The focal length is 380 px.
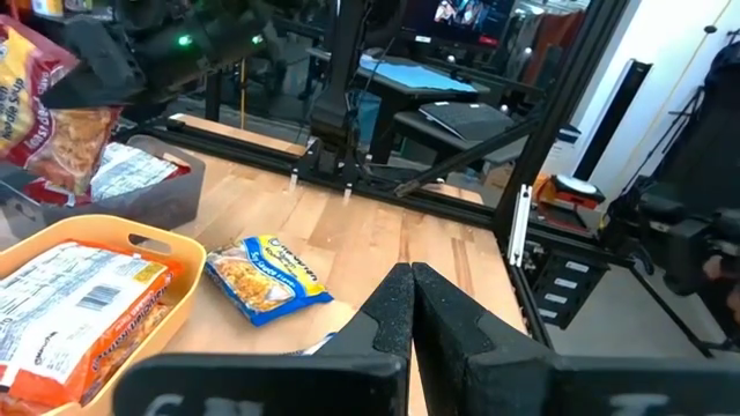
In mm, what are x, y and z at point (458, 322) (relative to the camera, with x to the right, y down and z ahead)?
(16, 21, 69)

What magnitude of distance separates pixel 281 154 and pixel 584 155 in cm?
272.7

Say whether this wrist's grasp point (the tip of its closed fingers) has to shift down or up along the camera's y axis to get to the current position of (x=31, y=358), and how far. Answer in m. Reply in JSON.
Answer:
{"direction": "down", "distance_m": 0.081}

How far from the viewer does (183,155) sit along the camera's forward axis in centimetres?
54.5

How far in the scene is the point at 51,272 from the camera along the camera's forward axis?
1.032ft

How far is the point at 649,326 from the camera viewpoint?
207.6 centimetres

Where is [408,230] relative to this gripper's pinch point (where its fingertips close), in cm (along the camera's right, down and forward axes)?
(5.3, 1.4, 56.6)

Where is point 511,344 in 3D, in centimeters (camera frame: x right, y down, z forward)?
(2.3, 2.2, 6.1)

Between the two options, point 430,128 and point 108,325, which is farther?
point 430,128

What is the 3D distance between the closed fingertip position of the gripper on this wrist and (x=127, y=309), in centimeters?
29.7

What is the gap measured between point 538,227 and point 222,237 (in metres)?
0.605

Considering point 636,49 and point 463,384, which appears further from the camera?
point 636,49

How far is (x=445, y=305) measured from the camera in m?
0.077

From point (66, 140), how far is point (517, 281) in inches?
24.21

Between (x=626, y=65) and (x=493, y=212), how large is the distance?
98.41 inches

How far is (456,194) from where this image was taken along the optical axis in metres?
0.838

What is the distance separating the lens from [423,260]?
1.976 feet

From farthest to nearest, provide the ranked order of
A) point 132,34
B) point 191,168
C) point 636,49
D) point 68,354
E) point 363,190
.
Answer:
1. point 636,49
2. point 363,190
3. point 191,168
4. point 132,34
5. point 68,354

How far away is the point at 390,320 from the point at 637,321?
2.582 meters

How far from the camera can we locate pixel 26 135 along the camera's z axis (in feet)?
1.117

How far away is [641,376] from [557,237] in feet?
2.616

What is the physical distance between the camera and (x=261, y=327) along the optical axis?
1.353ft

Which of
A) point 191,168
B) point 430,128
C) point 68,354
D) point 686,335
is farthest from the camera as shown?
point 686,335

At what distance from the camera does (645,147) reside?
9.235ft

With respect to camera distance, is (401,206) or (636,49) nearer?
(401,206)

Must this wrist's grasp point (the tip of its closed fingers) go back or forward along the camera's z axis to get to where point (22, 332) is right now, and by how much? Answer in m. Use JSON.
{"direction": "forward", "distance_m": 0.154}

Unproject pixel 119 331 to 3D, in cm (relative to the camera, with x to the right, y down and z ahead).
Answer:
(-20.1, 9.4, 29.4)
